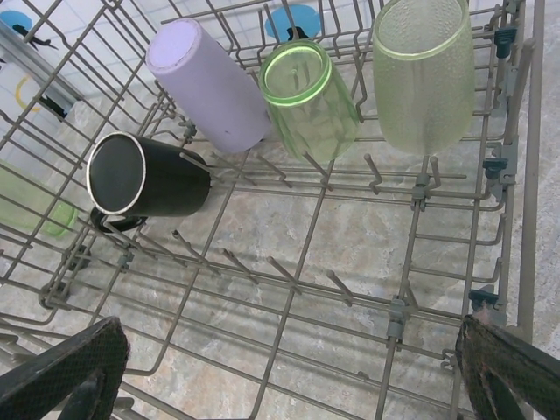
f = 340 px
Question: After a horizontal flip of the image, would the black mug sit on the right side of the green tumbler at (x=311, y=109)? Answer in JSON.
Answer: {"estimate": "yes"}

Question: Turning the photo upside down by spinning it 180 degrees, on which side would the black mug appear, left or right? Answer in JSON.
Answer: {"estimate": "right"}

